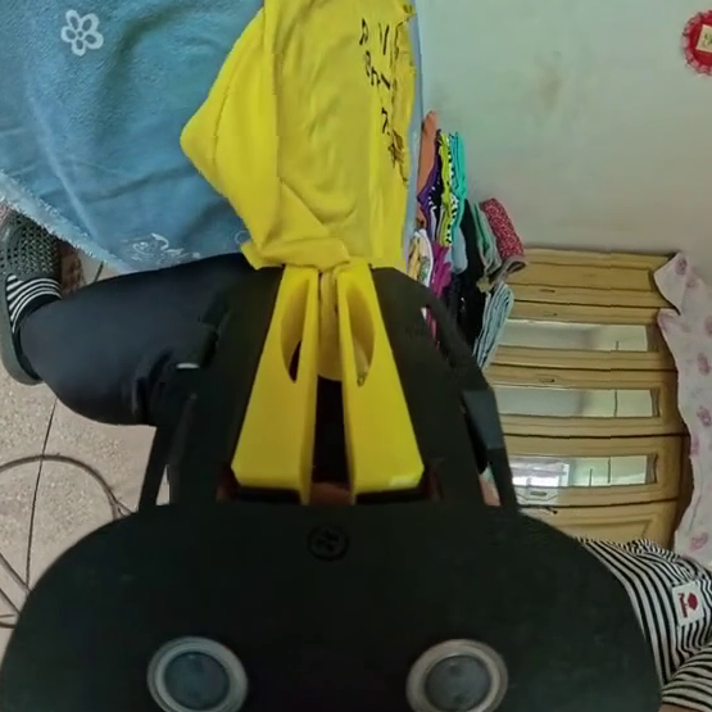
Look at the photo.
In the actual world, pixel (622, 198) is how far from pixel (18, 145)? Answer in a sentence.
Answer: My estimate is 9.0 feet.
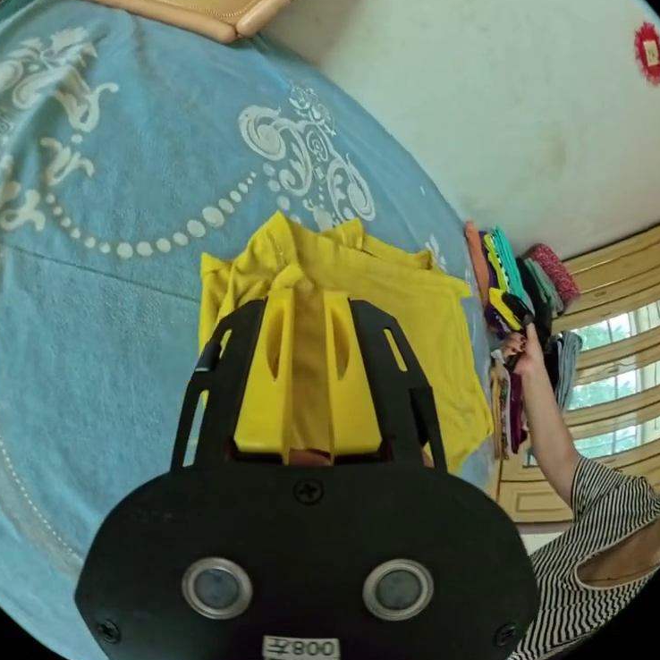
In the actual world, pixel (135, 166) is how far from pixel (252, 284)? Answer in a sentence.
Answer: My estimate is 0.6 feet.
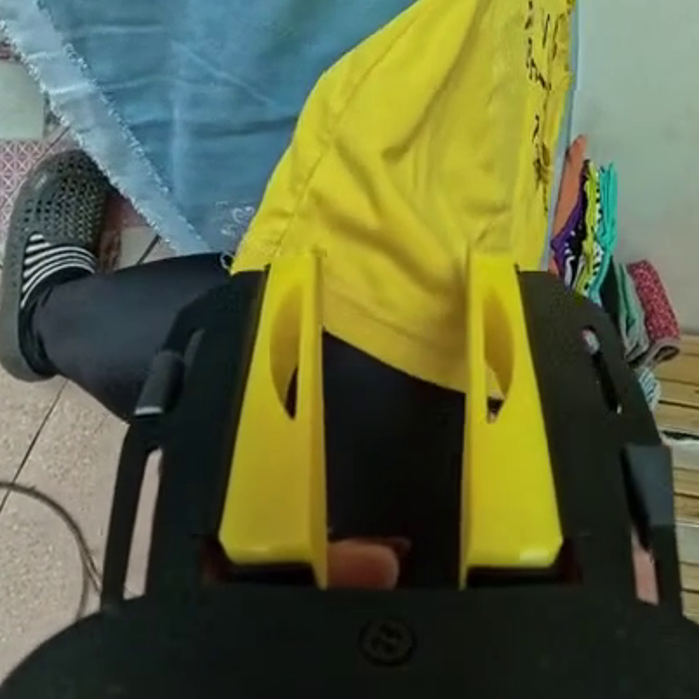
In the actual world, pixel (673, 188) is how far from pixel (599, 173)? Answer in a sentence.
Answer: My estimate is 1.4 feet.
